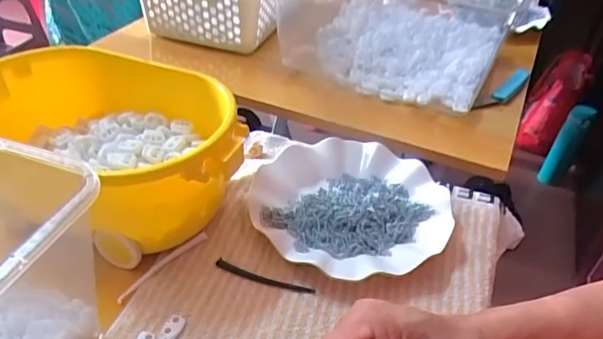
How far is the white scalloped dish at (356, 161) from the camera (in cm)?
46.2
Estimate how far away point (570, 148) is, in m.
1.321
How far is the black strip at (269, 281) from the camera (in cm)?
40.6
